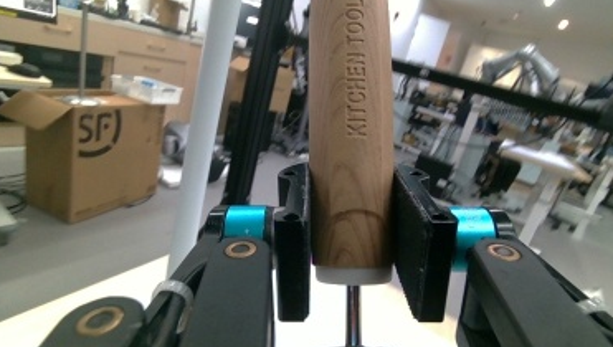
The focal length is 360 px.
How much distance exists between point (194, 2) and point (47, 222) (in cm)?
223.1

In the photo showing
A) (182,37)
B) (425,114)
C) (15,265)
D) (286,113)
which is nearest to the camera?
(15,265)

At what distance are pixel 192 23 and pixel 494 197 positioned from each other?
10.873 feet

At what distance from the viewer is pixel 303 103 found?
11.691 ft

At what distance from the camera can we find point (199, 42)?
2870 mm

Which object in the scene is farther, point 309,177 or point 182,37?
point 182,37

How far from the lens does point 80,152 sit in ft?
4.925

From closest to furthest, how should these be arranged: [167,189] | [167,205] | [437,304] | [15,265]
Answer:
1. [437,304]
2. [15,265]
3. [167,205]
4. [167,189]

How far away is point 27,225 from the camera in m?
1.494

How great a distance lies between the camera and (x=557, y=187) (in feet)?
8.067

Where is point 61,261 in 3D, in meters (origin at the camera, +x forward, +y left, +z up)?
(1.341, 0.908, -0.329)

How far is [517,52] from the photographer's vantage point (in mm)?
2450

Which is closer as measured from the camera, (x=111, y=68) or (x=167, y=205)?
(x=167, y=205)

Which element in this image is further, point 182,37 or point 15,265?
point 182,37

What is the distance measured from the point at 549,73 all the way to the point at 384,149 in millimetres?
2810

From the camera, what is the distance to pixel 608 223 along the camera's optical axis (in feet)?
13.346

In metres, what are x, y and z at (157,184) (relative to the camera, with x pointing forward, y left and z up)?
(2.160, 0.886, -0.065)

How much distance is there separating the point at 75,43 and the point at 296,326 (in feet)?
7.979

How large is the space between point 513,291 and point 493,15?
18.865 feet

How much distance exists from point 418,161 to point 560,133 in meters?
1.622

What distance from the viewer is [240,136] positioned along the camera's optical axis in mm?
1567

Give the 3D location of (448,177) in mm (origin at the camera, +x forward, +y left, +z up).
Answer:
(2870, -1150, -34)

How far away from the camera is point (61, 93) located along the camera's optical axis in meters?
1.550
